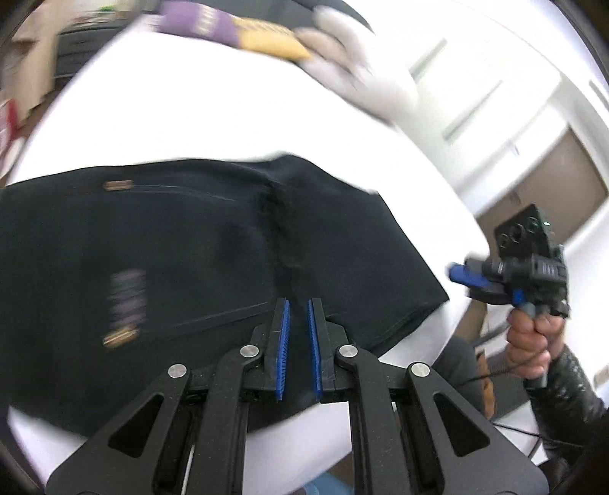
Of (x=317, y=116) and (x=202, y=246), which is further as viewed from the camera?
(x=317, y=116)

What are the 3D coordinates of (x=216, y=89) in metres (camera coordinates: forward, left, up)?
(0.406, 0.186, 0.357)

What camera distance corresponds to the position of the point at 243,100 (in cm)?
43.2

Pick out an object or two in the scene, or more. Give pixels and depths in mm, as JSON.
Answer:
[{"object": "white tabletop", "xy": [182, 126], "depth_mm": 289}]

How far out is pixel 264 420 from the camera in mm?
149

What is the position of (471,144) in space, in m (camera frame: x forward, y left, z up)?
(2.249, -2.293, 1.400)

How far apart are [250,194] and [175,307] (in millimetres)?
147

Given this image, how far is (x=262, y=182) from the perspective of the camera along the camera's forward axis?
0.262 meters

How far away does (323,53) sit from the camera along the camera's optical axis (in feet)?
3.073

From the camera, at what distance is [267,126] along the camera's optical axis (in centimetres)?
41.1

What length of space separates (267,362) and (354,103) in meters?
1.282

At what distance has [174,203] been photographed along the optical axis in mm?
191

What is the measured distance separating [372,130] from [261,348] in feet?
3.460

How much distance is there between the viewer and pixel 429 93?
2.176 m

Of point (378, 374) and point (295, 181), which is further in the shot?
point (295, 181)

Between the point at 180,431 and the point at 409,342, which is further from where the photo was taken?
the point at 409,342

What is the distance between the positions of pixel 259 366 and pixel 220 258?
0.436 ft

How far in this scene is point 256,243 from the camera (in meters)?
0.219
